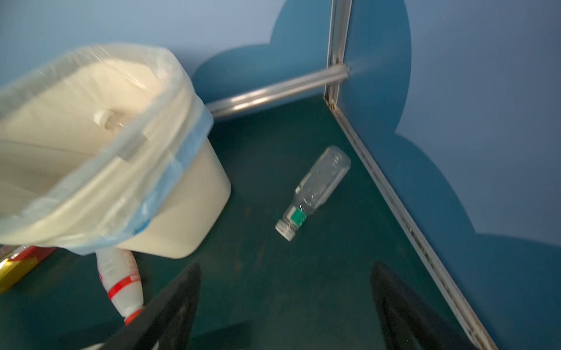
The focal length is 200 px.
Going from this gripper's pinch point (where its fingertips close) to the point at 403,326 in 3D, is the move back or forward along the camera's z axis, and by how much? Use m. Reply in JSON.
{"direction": "back", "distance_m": 0.019}

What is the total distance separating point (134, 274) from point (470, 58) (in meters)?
0.621

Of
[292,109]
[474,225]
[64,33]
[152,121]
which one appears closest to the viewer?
[152,121]

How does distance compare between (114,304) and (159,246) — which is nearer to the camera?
(159,246)

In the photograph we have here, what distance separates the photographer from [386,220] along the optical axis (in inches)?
16.19

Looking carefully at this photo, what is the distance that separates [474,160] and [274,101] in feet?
1.405

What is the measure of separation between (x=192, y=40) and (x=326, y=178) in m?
0.400

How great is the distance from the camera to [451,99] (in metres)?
0.276

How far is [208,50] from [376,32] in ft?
1.176

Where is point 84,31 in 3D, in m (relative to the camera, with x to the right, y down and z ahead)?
(-0.370, -0.230, 0.366)

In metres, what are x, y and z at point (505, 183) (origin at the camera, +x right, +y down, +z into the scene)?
(0.275, 0.024, 0.240)

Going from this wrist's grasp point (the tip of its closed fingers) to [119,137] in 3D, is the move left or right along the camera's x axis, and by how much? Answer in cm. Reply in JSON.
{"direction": "left", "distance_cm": 15.6}

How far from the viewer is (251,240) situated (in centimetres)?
41.8

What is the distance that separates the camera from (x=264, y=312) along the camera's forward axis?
1.154 feet

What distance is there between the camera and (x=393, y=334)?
7.8 cm

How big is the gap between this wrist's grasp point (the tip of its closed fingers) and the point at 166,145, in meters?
0.195

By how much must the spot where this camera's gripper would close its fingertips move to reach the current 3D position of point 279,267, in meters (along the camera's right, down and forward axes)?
(-0.004, 0.142, 0.292)

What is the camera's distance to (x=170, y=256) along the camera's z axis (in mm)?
382

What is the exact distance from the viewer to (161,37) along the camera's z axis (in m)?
0.407

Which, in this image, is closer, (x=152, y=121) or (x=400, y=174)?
(x=152, y=121)

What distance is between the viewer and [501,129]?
22.9 cm

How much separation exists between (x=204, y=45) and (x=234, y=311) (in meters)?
0.516

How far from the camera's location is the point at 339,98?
0.601 m

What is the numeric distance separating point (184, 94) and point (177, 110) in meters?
0.022

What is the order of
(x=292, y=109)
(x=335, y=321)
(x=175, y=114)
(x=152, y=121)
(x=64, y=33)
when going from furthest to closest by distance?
(x=292, y=109), (x=64, y=33), (x=335, y=321), (x=175, y=114), (x=152, y=121)

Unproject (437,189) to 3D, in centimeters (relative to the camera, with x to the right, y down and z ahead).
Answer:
(27.2, 4.3, 34.4)

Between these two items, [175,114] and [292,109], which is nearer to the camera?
[175,114]
